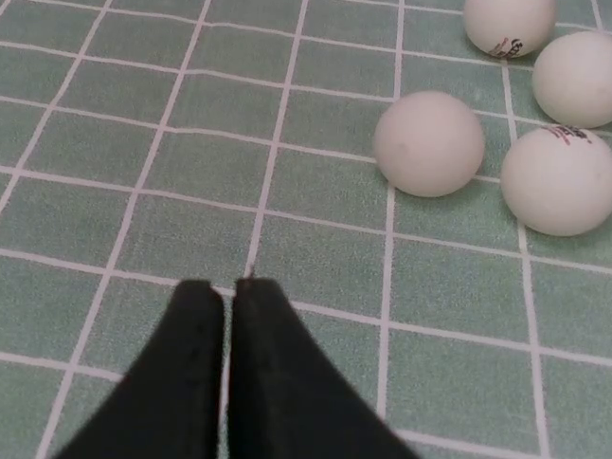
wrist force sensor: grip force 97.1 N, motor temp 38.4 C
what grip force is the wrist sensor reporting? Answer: The grip force reads 97.1 N.
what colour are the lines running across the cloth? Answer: pale pinkish white
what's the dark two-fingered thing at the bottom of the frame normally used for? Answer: gripping and picking things up
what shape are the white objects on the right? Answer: round, like spheres
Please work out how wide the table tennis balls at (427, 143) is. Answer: About 4.0 centimeters, judging by the image.
